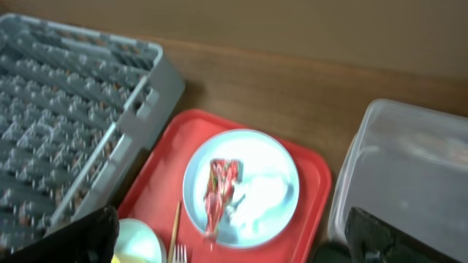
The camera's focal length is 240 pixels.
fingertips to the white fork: 8.2 centimetres left; 24.4 centimetres down; 18.3 centimetres forward
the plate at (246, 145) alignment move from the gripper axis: 2.2 centimetres right; 12.1 centimetres down
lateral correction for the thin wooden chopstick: 8.9 centimetres left
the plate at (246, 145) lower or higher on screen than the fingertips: higher
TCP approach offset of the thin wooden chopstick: 22.5 centimetres
